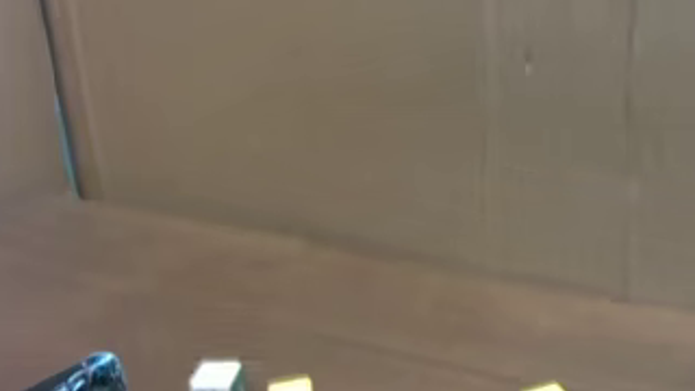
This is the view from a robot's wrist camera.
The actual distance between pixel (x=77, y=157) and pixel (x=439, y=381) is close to 0.732 m.
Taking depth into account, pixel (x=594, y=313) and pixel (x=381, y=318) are 0.201 m apart.
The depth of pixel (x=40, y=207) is 1.094 m.
